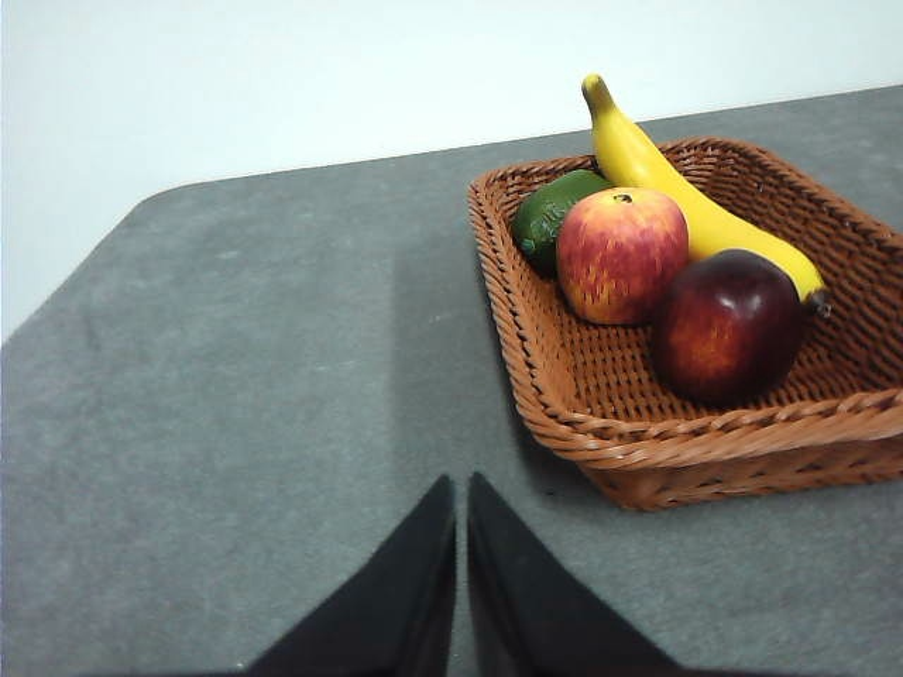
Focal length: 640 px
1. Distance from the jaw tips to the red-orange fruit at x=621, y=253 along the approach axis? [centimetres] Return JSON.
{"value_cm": 20.9}
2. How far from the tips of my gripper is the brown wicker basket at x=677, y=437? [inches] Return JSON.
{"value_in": 4.3}
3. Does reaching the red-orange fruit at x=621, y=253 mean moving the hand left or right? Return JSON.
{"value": "right"}
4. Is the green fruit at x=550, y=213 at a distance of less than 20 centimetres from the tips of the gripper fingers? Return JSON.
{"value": false}
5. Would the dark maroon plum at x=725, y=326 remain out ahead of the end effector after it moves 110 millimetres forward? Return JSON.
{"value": true}
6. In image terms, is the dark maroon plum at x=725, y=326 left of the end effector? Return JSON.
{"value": false}
